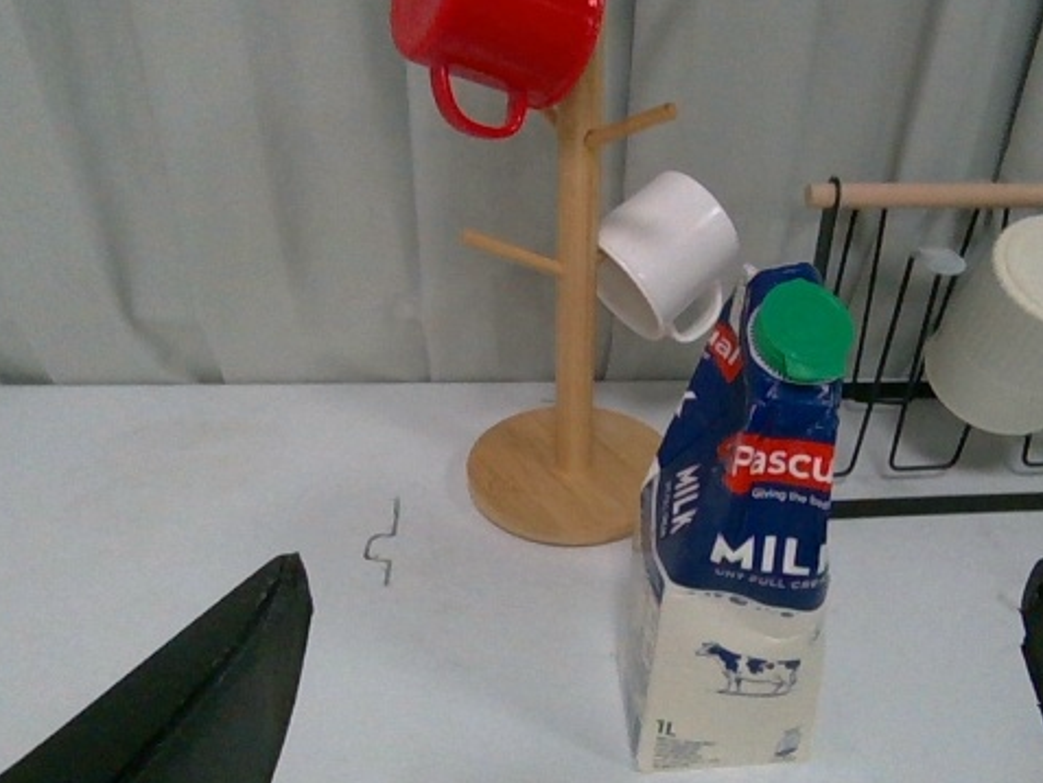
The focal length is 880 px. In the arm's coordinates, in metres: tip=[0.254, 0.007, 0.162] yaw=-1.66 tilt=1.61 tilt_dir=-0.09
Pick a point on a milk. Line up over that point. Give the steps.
Milk: at (735, 567)
Where the gripper would land: below the picture
Offset right in the picture ≈ 0.049 m
Offset up in the picture ≈ 0.143 m
Picture right, in the arm's axes = (cos(yaw), sin(yaw)) = (cos(-1.66), sin(-1.66)) = (-0.089, -0.996)
Picture up, in the arm's axes = (-sin(yaw), cos(yaw)) = (0.996, -0.089)
Move = offset right × picture right + offset up × picture up = 0.049 × (-0.089, -0.996) + 0.143 × (0.996, -0.089) = (0.138, -0.062) m
Goal = tip + move = (0.254, 0.007) + (0.138, -0.062) = (0.392, -0.055) m
Distance to move = √(0.138² + (-0.062)²) = 0.151 m
Lined up before the move (within 0.02 m)? 0.151 ≥ 0.02, so no
